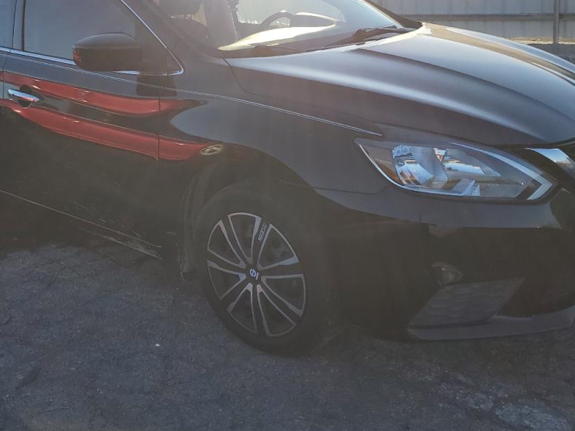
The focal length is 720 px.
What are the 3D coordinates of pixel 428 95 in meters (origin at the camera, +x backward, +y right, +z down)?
(-2.69, 0.52, -0.45)

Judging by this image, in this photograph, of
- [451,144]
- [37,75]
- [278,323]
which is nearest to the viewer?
[451,144]

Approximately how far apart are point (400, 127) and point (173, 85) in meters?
1.06

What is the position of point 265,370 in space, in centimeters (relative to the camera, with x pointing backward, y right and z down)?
(-296, -9, 62)

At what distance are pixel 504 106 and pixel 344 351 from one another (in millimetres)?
1185

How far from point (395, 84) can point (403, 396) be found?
1.18 m

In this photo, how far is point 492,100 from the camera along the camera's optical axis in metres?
2.74

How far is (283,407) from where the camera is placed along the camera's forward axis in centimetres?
273

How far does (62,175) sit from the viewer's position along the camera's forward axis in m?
3.64

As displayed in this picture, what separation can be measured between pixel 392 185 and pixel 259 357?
3.34ft

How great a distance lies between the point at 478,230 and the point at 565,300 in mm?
457

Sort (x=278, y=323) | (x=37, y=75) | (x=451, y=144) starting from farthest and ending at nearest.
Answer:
(x=37, y=75) → (x=278, y=323) → (x=451, y=144)

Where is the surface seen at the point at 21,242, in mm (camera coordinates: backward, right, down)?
(-4338, -1631, 169)

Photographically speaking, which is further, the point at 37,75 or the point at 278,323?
the point at 37,75

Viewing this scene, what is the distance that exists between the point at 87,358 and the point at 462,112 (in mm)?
1822

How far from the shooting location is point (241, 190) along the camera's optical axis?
2840 mm

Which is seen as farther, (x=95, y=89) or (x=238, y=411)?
(x=95, y=89)

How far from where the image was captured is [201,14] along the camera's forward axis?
3.34 metres

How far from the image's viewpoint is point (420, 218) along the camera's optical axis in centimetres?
244

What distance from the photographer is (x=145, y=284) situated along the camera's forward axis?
3.74 meters

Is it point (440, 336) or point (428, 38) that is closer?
point (440, 336)

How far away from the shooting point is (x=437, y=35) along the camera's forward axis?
3.75m

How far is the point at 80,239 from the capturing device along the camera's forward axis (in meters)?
4.39
